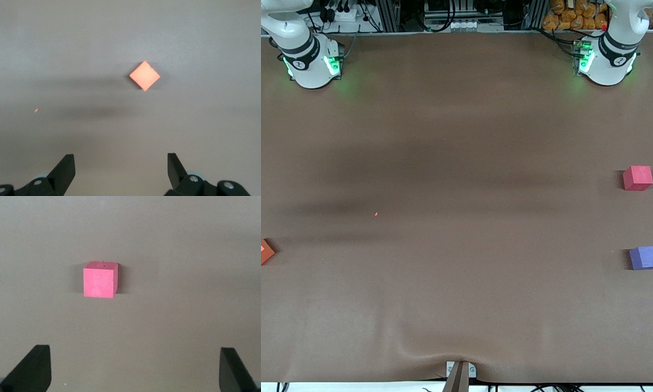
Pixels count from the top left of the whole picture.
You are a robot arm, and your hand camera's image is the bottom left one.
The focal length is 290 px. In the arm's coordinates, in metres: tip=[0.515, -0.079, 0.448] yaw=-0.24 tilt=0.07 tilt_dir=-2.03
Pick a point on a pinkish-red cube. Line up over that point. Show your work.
Pinkish-red cube: at (100, 279)
Spot straight below the gripper: (152, 250)
Offset right in the image ≈ -0.103 m
Offset up in the image ≈ -0.048 m
Image right, in the arm's axes = (cos(yaw), sin(yaw)) = (cos(-0.24), sin(-0.24)) = (0.971, -0.238)
Image up, in the arm's axes = (-sin(yaw), cos(yaw)) = (0.238, 0.971)
Move = offset right * image right + offset up * image up = -0.103 * (0.971, -0.238) + (-0.048) * (0.238, 0.971) = (-0.111, -0.022) m
Target = tip + move = (0.515, -0.079) + (-0.111, -0.022) = (0.404, -0.101) m
Distance to move = sqrt((-0.111)^2 + (-0.022)^2) = 0.113 m
Lined up before moving (within 0.02 m)? 0.113 >= 0.02, so no
